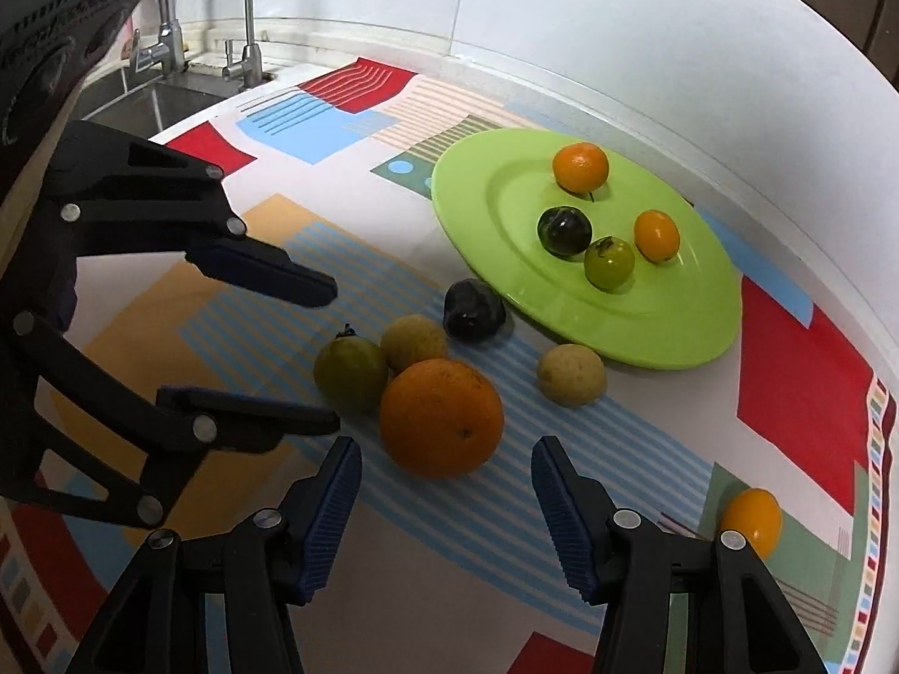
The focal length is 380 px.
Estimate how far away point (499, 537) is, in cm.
12.6
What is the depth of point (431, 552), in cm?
12.0
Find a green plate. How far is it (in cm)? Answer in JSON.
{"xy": [677, 313], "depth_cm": 19.4}
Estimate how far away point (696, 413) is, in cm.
17.0
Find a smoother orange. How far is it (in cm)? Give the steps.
Pixel: (442, 411)
Edges: (379, 418), (503, 418)
Size in the image = 503 − 379 = 124 px
True size ≈ 4.0 cm
Depth = focal length × true size / size in the image = 380 × 4.0 / 124 = 12.3 cm
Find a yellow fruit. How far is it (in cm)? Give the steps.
Pixel: (411, 338)
Edges: (383, 350), (442, 329)
Size in the image = √((442 − 383)² + (350 − 329)²) = 63 px
True size ≈ 2.4 cm
Depth = focal length × true size / size in the image = 380 × 2.4 / 63 = 14.5 cm
